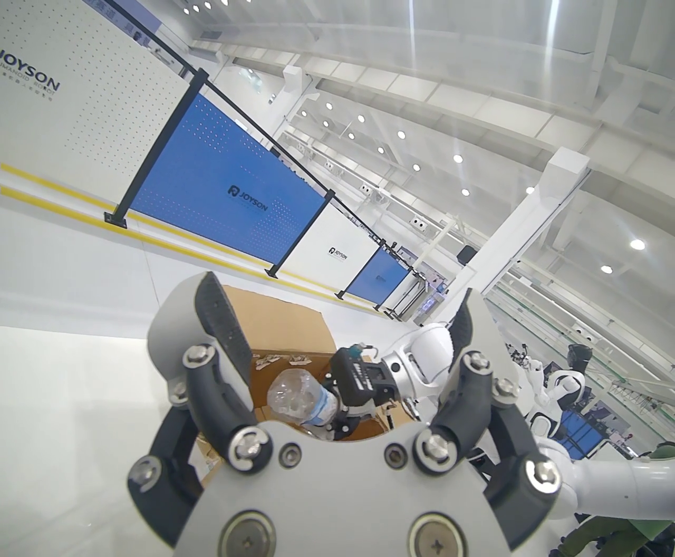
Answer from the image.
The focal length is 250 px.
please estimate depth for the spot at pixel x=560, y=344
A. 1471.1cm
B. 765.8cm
B
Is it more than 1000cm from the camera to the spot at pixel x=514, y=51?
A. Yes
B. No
B
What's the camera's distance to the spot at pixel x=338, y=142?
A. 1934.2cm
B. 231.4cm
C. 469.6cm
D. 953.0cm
D
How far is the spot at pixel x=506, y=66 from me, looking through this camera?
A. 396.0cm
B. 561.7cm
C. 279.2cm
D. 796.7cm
B
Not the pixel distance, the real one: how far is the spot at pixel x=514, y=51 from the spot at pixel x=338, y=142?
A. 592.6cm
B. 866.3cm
A
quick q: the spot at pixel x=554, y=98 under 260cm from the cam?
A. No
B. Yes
A
